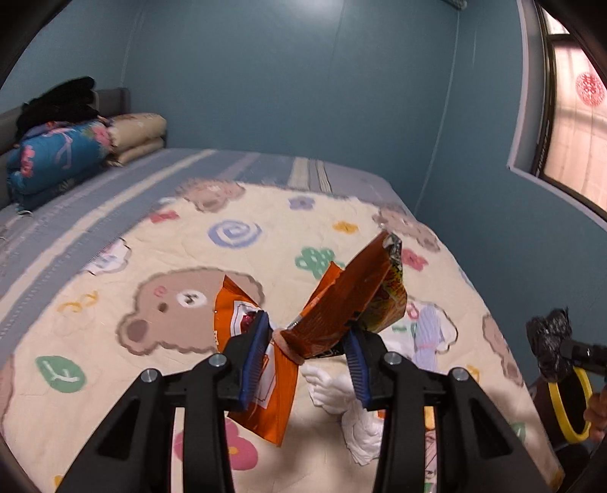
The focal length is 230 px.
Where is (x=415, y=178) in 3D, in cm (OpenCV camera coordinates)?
(83.7, -59.2, 153.2)

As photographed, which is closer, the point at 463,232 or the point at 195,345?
the point at 195,345

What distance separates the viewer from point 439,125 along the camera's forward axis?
127.6 centimetres

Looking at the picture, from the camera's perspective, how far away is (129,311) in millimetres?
269

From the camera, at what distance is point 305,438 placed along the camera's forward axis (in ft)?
0.626

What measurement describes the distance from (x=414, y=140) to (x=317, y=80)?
79.5cm

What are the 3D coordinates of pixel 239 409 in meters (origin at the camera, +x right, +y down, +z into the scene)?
(-0.020, 0.047, 0.060)

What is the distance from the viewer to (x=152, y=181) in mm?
832

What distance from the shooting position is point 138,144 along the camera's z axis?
1.140 m

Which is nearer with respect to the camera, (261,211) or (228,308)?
(228,308)

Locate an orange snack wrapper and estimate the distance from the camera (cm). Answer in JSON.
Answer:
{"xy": [341, 303], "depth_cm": 8.8}

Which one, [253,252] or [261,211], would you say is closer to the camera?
[253,252]

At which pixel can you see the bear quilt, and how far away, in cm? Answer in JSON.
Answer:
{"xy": [182, 242], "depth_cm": 43.1}

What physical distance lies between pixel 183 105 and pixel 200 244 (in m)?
1.639

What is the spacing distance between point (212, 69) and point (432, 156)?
1750mm

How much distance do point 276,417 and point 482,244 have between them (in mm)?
1159

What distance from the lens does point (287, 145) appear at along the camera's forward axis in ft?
4.978

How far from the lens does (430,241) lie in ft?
1.970

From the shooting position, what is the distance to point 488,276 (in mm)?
792
